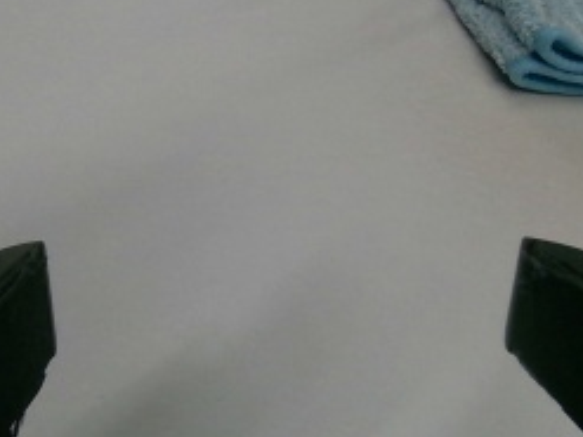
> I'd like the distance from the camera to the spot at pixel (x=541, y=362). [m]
0.089 m
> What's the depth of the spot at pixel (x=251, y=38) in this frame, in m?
0.255 m
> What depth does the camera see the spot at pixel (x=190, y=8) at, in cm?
26.3 cm
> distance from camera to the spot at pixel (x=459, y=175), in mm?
218 mm
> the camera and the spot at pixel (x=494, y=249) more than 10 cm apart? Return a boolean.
true
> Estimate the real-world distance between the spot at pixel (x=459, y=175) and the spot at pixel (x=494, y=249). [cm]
3.7 cm
